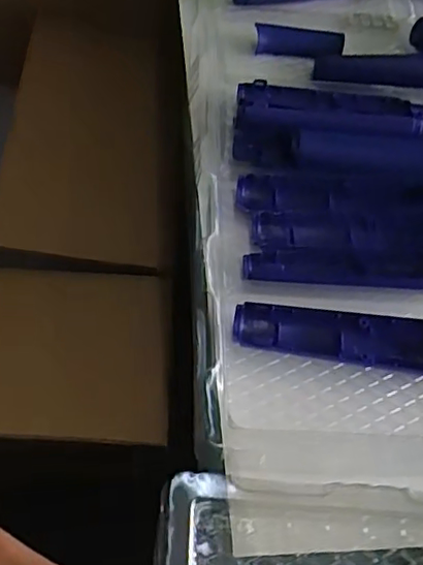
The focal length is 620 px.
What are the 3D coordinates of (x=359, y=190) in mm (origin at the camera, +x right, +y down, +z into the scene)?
(114, -72, 485)

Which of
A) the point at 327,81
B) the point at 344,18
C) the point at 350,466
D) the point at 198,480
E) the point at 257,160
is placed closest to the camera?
the point at 198,480

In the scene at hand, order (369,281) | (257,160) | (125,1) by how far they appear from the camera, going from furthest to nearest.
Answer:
(125,1) > (257,160) > (369,281)

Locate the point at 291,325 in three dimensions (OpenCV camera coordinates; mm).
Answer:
(54, 29, 424)

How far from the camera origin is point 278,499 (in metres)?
0.345

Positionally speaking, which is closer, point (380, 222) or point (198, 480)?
point (198, 480)

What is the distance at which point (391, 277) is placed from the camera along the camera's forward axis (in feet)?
1.483

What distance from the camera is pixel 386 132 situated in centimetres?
51.0

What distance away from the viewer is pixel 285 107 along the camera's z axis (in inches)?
20.48

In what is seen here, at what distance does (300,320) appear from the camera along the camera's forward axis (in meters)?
0.425

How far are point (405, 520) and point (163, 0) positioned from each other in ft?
2.050

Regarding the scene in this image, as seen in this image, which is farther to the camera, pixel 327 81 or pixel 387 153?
pixel 327 81

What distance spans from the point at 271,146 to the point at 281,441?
0.773ft

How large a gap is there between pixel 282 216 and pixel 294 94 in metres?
0.137

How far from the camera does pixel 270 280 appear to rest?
0.435m

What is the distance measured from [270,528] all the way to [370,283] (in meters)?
0.182

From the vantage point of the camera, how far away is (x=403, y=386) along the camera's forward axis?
0.423 metres

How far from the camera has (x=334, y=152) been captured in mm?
491

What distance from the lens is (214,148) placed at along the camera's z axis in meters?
0.506

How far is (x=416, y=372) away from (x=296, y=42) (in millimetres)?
358

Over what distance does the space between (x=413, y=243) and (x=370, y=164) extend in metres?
0.072

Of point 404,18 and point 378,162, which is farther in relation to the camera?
point 404,18

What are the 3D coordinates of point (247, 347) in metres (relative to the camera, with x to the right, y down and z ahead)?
(0.024, 0.043, 0.418)
